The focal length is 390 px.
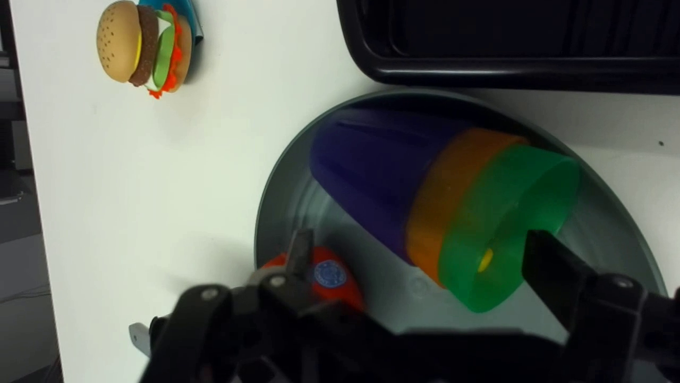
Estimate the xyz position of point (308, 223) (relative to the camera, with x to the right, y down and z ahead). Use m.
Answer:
(-0.026, 0.024, 0.301)

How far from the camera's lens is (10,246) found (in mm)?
2299

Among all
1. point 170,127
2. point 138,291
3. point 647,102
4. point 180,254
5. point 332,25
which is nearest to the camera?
point 647,102

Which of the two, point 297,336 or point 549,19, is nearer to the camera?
point 297,336

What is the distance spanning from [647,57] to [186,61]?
0.323m

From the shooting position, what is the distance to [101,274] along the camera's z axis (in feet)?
1.926

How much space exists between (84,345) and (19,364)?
109.52 inches

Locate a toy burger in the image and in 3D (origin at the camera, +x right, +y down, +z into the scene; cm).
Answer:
[143,48], at (-16.1, -11.6, 31.6)

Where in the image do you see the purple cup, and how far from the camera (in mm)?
[376,170], 189 mm

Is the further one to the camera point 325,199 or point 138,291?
point 138,291

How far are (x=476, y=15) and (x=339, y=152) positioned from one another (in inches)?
4.12

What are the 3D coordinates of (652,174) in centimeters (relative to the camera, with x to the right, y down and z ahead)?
(14.2, -0.8, 17.9)

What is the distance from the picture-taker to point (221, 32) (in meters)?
0.339

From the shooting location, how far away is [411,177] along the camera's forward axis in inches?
6.85

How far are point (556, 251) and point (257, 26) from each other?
0.275 metres

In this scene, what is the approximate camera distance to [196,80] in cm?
37.0

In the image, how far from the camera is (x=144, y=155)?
1.478 ft

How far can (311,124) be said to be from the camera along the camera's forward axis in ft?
0.823

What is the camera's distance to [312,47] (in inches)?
11.27
